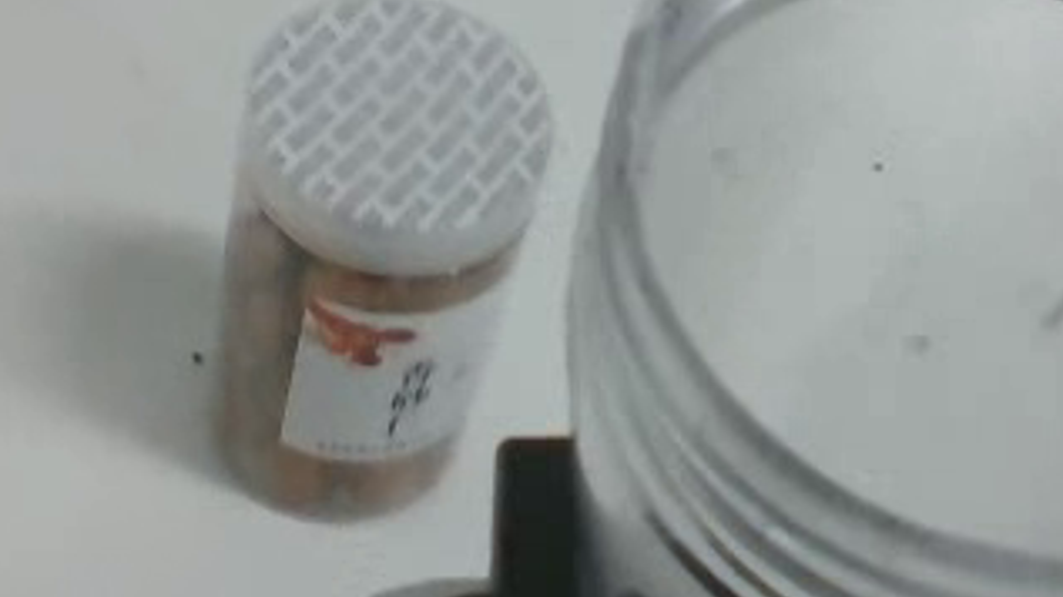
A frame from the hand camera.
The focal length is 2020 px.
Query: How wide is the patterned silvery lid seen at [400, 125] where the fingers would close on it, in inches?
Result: 2.4
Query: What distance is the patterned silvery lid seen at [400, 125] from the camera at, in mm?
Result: 411
